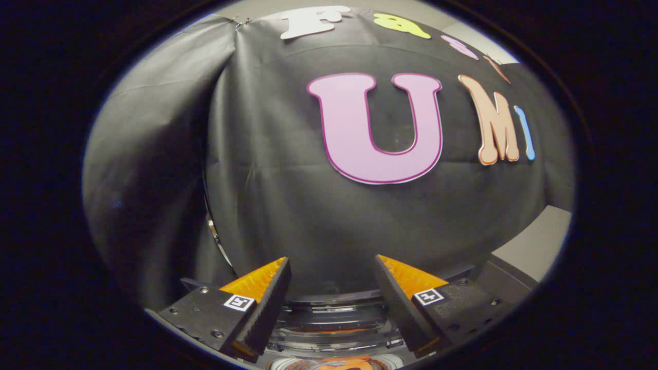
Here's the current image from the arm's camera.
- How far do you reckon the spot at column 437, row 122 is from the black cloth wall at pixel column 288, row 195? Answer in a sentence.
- From the spot at column 437, row 122 to the black cloth wall at pixel column 288, row 195 it is 14.2 inches.
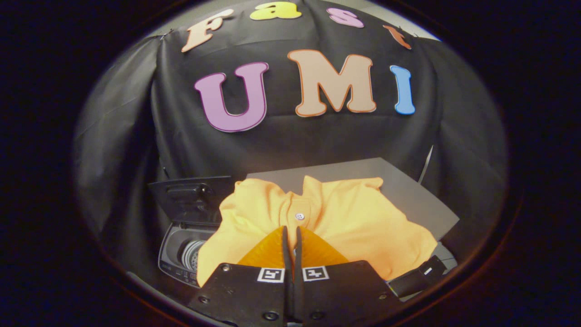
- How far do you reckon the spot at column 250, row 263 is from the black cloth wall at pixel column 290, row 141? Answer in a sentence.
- From the spot at column 250, row 263 to the black cloth wall at pixel column 290, row 141 it is 19.1 inches.
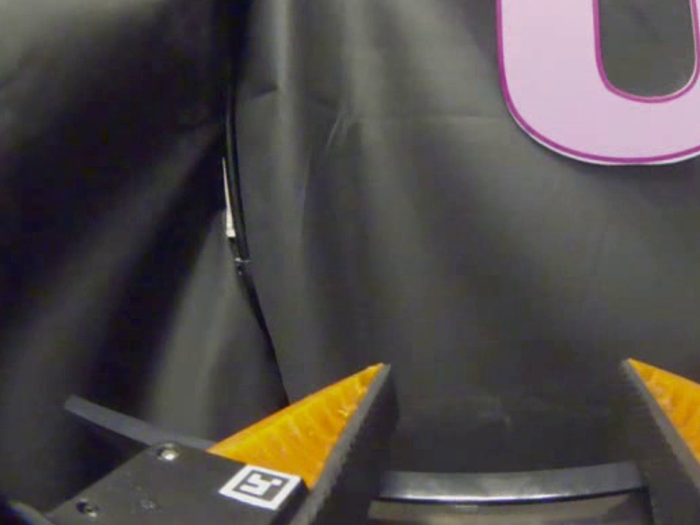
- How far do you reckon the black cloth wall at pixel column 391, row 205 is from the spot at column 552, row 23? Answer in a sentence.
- From the black cloth wall at pixel column 391, row 205 to the spot at column 552, row 23 it is 9.3 inches.
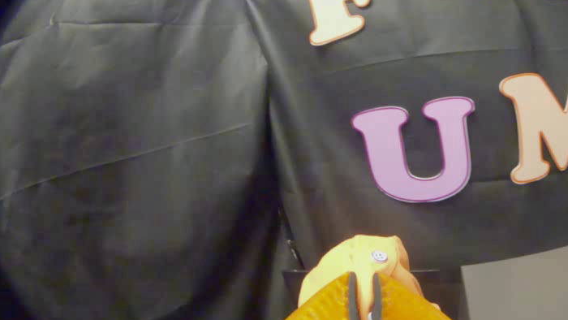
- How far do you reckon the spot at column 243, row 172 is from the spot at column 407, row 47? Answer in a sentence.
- From the spot at column 243, row 172 to the spot at column 407, row 47 it is 20.5 inches.
